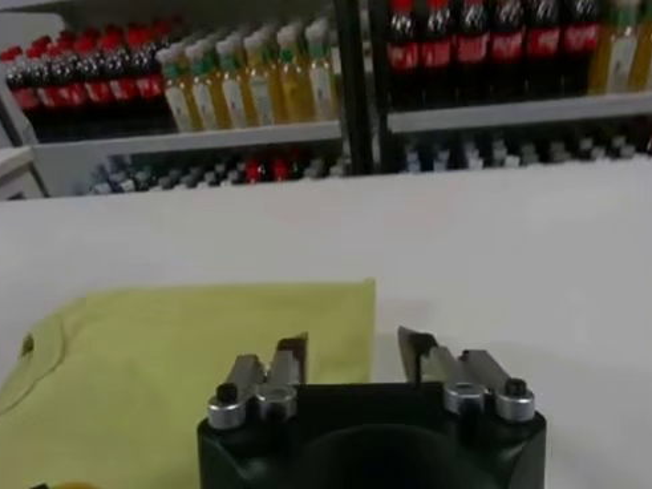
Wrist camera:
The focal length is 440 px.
> distance camera the point at x=193, y=33
Give it in inches. Just the number.
46.8
> Camera-to-point at x=258, y=316 range (inches)? Just the number.
13.9
> I need to know: is the point at x=286, y=279 over 11 in from the camera?
yes
